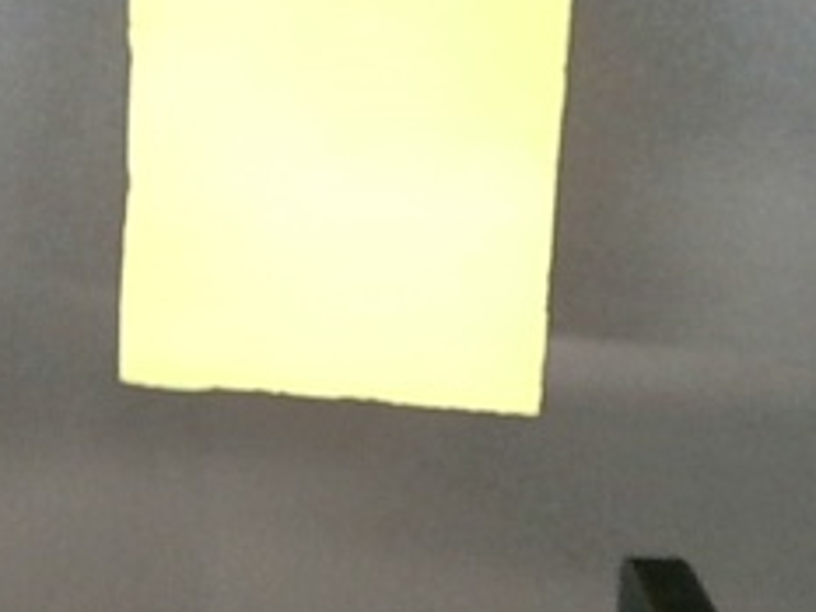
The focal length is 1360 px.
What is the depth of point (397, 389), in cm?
19.0
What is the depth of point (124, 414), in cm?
25.4
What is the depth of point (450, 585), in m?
0.254
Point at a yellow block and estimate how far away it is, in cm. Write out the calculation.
Position in the image: (348, 173)
Edges: (128, 157), (558, 187)
Apparent size = sqrt((558 - 128)^2 + (187 - 157)^2) = 431 px
Physical size: about 5.9 cm
Distance = focal length * physical size / apparent size = 1360 * 5.9 / 431 = 18.6 cm
